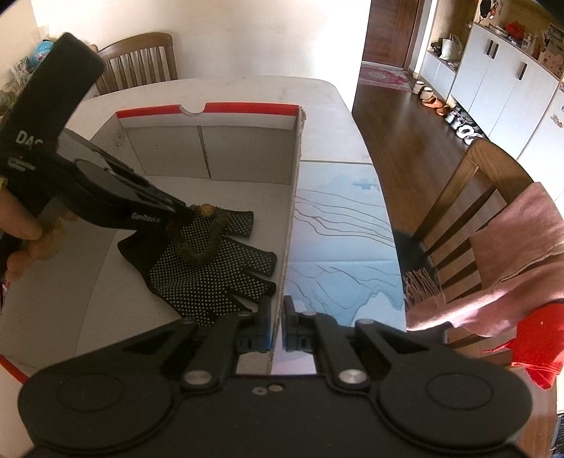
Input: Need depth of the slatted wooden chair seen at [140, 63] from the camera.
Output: 35.9in
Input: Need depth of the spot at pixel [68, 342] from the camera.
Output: 7.4in
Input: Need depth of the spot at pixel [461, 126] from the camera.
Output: 63.5in
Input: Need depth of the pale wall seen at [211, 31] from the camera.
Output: 34.4in
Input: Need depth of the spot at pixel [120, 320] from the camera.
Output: 8.7in
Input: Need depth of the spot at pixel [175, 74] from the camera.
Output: 37.2in
